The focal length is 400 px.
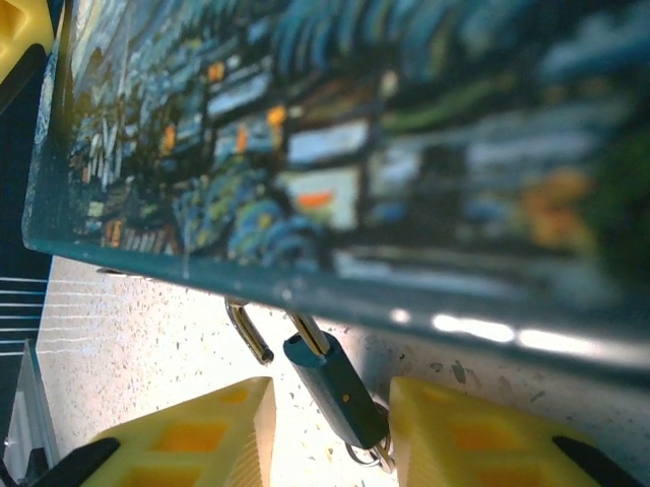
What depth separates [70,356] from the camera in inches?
14.43

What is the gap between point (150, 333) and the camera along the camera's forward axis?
0.231 metres

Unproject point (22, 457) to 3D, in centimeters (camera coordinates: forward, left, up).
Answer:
(45.9, 35.3, -24.4)

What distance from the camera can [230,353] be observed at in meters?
0.167

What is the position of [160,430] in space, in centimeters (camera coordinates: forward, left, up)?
(6.6, 2.8, -3.1)

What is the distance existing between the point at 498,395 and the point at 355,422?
3.2 cm

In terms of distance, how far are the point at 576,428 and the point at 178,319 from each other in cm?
18.2

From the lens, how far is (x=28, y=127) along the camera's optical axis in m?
0.506

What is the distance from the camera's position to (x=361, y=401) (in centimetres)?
8.8

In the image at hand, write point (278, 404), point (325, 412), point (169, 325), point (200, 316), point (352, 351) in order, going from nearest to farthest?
1. point (325, 412)
2. point (352, 351)
3. point (278, 404)
4. point (200, 316)
5. point (169, 325)

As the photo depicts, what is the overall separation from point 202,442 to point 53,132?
0.085m

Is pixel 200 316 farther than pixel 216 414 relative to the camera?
Yes

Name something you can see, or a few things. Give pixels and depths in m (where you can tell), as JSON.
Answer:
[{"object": "painted box", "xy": [355, 152]}, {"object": "key", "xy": [325, 380], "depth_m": 0.086}]

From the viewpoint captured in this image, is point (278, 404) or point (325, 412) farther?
point (278, 404)

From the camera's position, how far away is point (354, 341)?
0.117 metres

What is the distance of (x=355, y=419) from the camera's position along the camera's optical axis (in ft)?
0.288

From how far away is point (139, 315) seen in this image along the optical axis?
0.248 meters
